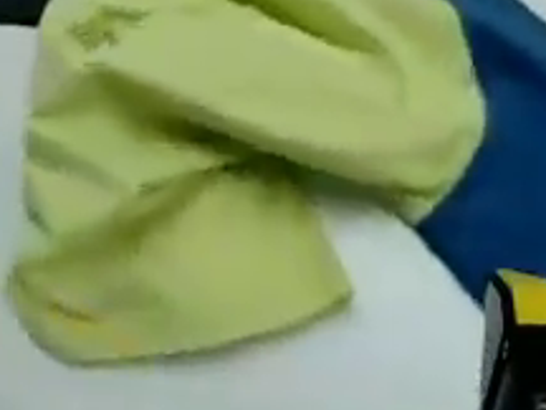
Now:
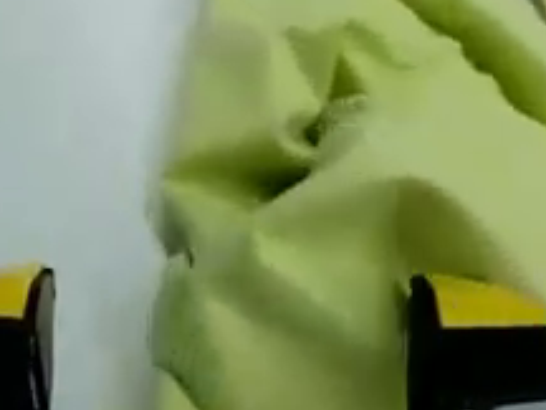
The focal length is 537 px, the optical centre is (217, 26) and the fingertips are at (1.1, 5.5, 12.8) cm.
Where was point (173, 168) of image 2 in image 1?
[28, 154]
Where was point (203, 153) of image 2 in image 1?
[42, 136]
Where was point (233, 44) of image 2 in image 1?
[49, 56]
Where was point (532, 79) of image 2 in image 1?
out of view
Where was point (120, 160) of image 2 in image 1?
[11, 163]
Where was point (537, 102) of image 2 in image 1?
[288, 10]
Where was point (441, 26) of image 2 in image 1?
out of view
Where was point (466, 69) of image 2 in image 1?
[230, 8]
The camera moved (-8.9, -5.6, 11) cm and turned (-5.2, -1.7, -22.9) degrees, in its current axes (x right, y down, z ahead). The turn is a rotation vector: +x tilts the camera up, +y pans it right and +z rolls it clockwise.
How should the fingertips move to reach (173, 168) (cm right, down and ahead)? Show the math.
Same point in image 1: (28, 154)
Lens distortion: significant, but it mostly cancels in the depth
With the camera's turn undone = (28, 154) rotated by (5.2, 1.7, 22.9) degrees = (23, 25)
Parallax in x = 23 - 173 = -150 px
Pixels from centre = 23 - 217 = -194 px
Depth = (focal length * move right - pixels from centre * move ahead) / parallax = (537 * (-8.9) - (-194) * 11) / (-150) = (-4779.3 - (-2134)) / (-150) = -2645.3 / (-150) = 17.6 cm
Right of the camera = (x - centre x) * depth / focal length = (173 - 217) * 17.6 / 537 = -1.4 cm
Down from the camera = (y - centre y) * depth / focal length = (168 - 26) * 17.6 / 537 = 4.7 cm
From the fingertips = (right, down, depth) - fingertips = (-1.4, 4.7, 17.6) - (1.1, 5.5, 12.8) = (-2.5, -0.8, 4.8) cm
Between the fingers? no
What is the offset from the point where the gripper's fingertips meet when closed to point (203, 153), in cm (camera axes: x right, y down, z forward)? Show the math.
Same point in image 1: (42, 136)
Lens distortion: small
With the camera's turn undone = (42, 136) rotated by (5.2, 1.7, 22.9) degrees = (42, 15)
Parallax in x = 42 - 203 = -161 px
Pixels from centre = 42 - 217 = -175 px
Depth = (focal length * move right - pixels from centre * move ahead) / parallax = (537 * (-8.9) - (-175) * 11) / (-161) = (-4779.3 - (-1925)) / (-161) = -2854.3 / (-161) = 17.7 cm
Right of the camera = (x - centre x) * depth / focal length = (203 - 217) * 17.7 / 537 = -0.5 cm
Down from the camera = (y - centre y) * depth / focal length = (153 - 26) * 17.7 / 537 = 4.2 cm
From the fingertips = (right, down, depth) - fingertips = (-0.5, 4.2, 17.7) - (1.1, 5.5, 12.8) = (-1.6, -1.3, 4.9) cm
Between the fingers? no
